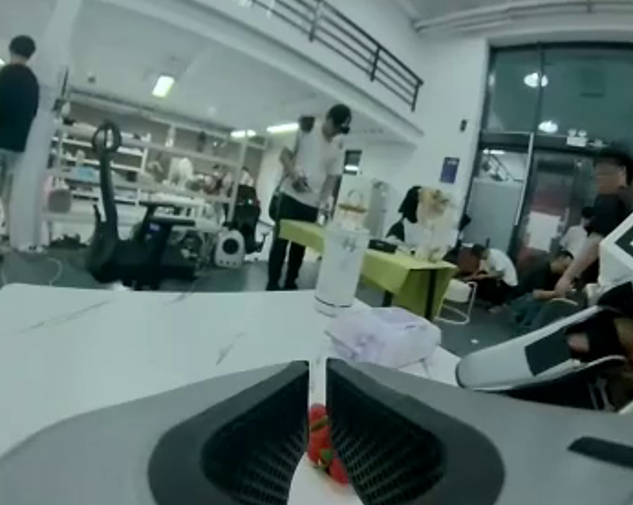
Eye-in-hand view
Can you tell how far pixel column 390, row 315 is from the camera, in m? Answer: 0.44
Can you tell how far pixel column 447, row 46 is from the camera, in m? Answer: 4.18
Can you tell how far pixel column 282, row 66 is from the camera, in m? Answer: 2.81
Can you tell how far pixel column 158, row 302 is from the camera, in m? Answer: 0.43
Can you tell how far pixel column 167, row 262 is from the camera, in m? Answer: 1.41
Can you tell how far pixel column 525, row 260 is from the camera, in m? Answer: 3.79
Find the depth of pixel column 103, row 61. Measure in m. Answer: 2.75
